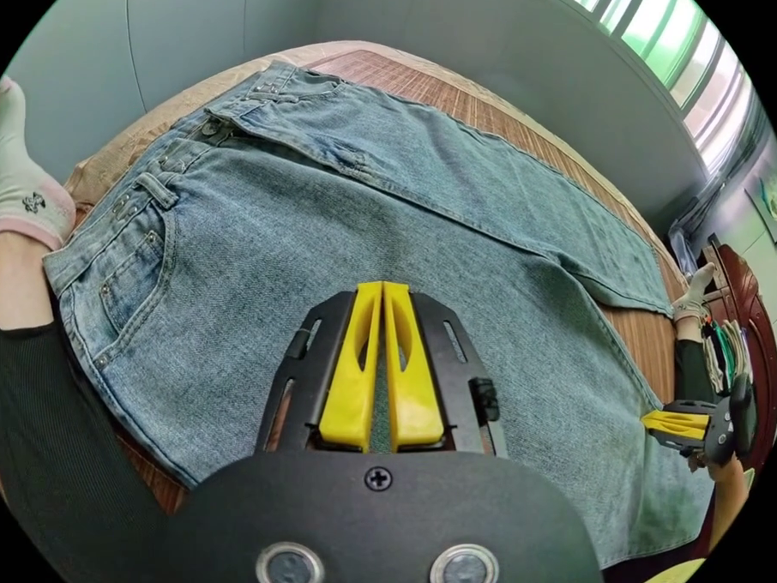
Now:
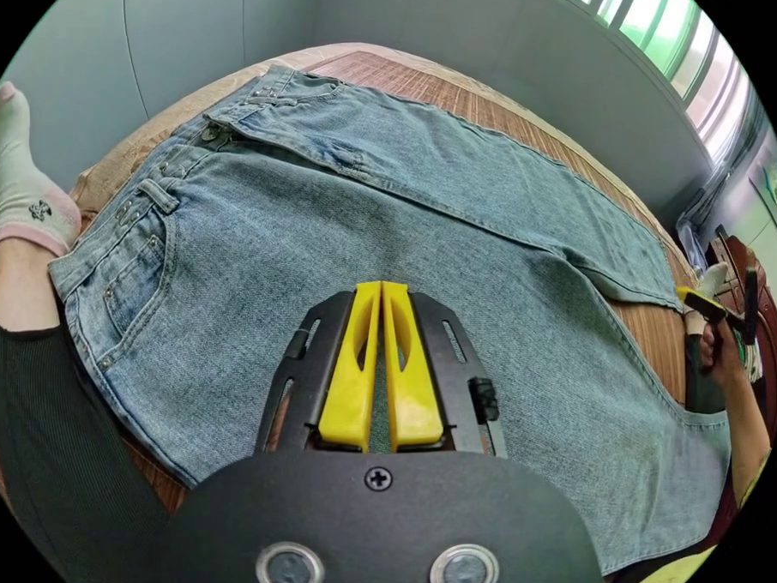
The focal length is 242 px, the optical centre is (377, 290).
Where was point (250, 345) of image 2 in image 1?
[251, 345]
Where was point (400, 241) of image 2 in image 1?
[402, 242]
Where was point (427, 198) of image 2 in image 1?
[427, 200]
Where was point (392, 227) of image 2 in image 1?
[393, 228]
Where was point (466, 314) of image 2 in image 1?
[466, 316]
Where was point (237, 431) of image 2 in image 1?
[238, 431]
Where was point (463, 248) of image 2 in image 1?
[462, 251]
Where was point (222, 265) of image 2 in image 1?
[223, 263]
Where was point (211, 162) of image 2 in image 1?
[211, 157]
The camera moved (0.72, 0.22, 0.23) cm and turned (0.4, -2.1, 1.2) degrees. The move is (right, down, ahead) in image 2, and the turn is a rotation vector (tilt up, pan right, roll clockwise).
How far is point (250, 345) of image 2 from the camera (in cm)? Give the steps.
In image 1: (251, 345)
Lens distortion: too large to triangulate
Depth ≈ 14.0 cm
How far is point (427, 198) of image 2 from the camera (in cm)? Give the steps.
In image 1: (427, 200)
Lens distortion: small
Corrected for the turn = (427, 200) rotated by (-0.4, 2.1, -1.2) degrees = (434, 200)
Parallax in x = 434 - 427 = 7 px, too small to triangulate
Depth ≈ 21.9 cm
